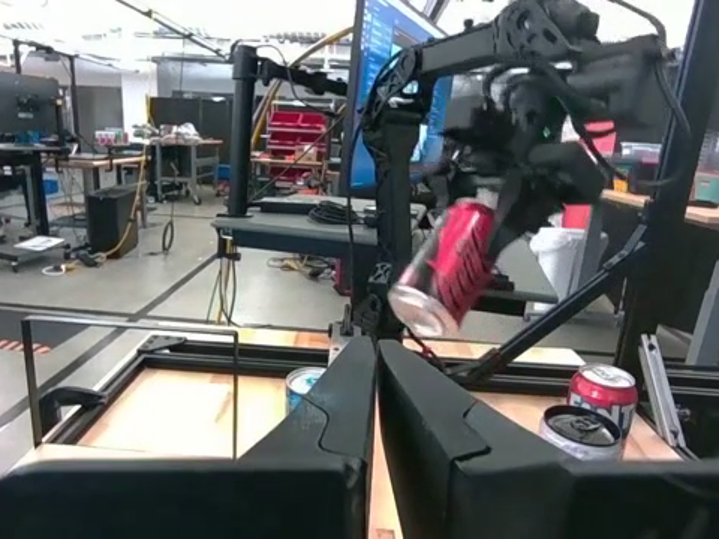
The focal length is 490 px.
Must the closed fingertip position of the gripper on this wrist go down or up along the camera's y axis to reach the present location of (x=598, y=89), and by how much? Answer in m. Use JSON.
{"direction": "up", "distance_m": 0.177}

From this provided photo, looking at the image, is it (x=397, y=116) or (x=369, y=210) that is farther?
(x=369, y=210)

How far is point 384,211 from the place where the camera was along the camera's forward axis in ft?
2.28

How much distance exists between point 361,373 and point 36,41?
5.95m

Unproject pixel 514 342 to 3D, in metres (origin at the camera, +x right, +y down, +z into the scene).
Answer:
(0.226, 0.107, 0.724)

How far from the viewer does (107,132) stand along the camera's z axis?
184.98 inches

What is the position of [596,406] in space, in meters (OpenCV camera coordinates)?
(0.249, 0.144, 0.522)

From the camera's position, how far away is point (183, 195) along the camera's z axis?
5791 millimetres

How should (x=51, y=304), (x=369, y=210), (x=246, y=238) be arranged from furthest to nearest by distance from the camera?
(x=51, y=304), (x=369, y=210), (x=246, y=238)

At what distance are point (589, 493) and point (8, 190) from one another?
4703 millimetres

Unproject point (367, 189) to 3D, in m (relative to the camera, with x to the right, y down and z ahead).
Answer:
(0.015, -0.167, 1.020)

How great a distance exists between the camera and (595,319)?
11.800 ft

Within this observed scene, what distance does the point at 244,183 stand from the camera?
3.841 feet

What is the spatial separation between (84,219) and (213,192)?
158.3 centimetres

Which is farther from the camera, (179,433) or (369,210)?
(369,210)

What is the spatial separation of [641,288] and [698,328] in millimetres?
1976

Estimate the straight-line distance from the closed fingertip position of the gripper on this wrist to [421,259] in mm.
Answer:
348

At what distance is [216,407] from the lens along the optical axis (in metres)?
0.63

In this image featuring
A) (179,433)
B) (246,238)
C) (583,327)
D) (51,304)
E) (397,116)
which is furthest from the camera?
(583,327)

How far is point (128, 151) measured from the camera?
4776 mm

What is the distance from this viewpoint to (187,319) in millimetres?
2959

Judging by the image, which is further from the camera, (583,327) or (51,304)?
(583,327)

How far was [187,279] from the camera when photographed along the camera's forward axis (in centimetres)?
367.8

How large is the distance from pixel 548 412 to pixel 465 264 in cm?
13.8

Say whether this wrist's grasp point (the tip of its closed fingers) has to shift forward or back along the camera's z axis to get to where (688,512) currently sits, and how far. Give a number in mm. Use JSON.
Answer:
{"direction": "back", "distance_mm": 73}

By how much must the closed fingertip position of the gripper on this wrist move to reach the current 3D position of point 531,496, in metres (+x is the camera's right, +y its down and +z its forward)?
(0.011, -0.001, -0.068)

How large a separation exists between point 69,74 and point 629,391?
561.4 cm
